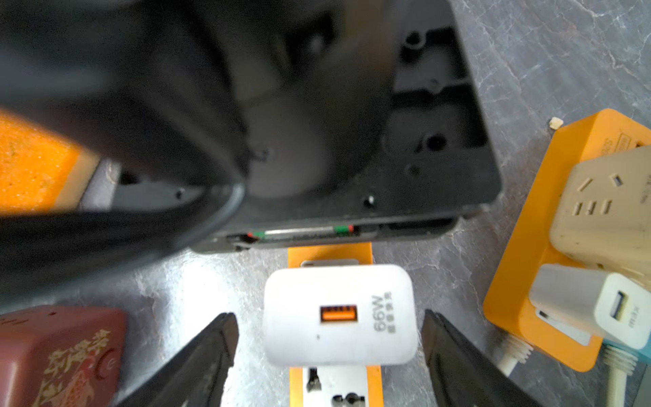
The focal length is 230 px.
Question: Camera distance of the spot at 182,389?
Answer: The camera is separated from the spot at 182,389 by 0.070 meters.

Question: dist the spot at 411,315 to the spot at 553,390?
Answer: Taking depth into account, the spot at 411,315 and the spot at 553,390 are 0.171 meters apart.

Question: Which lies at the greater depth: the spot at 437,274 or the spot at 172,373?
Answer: For the spot at 437,274 versus the spot at 172,373, the deeper object is the spot at 437,274.

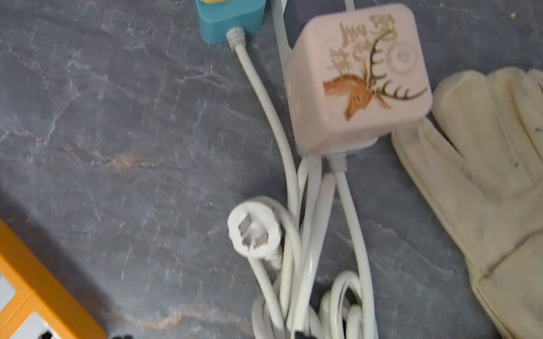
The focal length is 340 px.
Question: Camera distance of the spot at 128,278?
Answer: The camera is separated from the spot at 128,278 by 0.225 meters.

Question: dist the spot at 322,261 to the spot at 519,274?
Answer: Taking depth into account, the spot at 322,261 and the spot at 519,274 are 0.132 meters apart.

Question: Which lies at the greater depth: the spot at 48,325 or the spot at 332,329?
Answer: For the spot at 48,325 versus the spot at 332,329, the deeper object is the spot at 332,329.

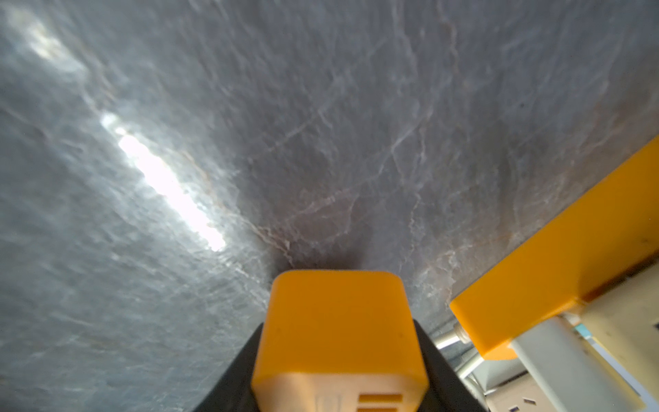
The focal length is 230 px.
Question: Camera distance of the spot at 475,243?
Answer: The camera is separated from the spot at 475,243 by 0.114 meters.

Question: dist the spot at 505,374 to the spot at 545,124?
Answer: Taking depth into account, the spot at 505,374 and the spot at 545,124 are 0.225 meters apart.

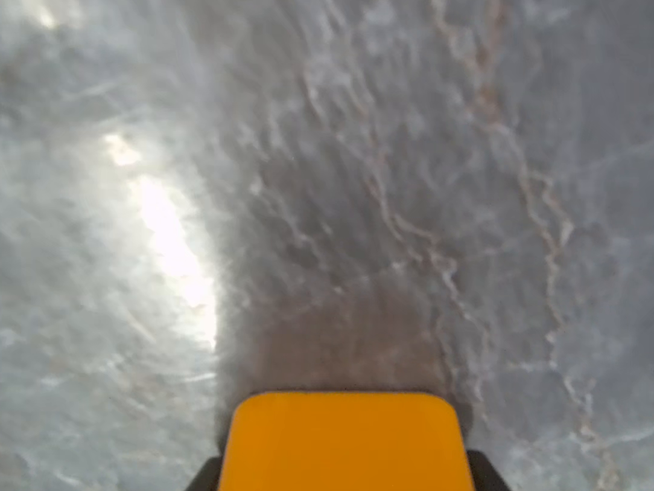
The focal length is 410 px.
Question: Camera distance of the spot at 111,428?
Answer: The camera is separated from the spot at 111,428 by 0.093 meters.

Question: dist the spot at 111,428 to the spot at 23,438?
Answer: Taking depth into account, the spot at 111,428 and the spot at 23,438 are 0.022 meters apart.

